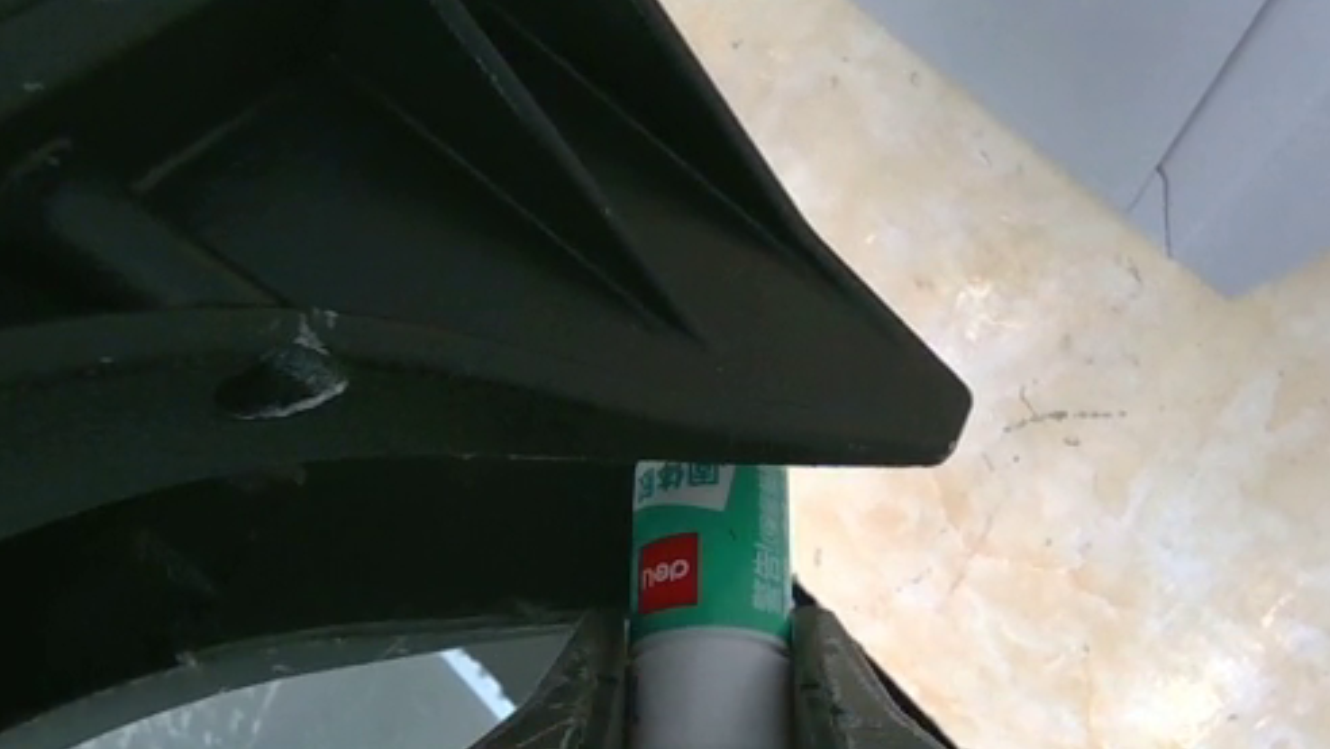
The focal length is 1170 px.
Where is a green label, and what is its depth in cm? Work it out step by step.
Pixel: (706, 504)
Edge pixels: (636, 550), (787, 550)
Size in the image = 787 - 636 = 151 px
Physical size ≈ 1.8 cm
Distance from the camera = focal length · physical size / size in the image = 1170 · 1.8 / 151 = 13.9 cm
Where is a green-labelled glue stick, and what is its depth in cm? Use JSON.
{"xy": [698, 690], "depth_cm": 11.0}
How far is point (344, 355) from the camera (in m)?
0.085
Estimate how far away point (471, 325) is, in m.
0.102
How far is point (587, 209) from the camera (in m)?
0.111
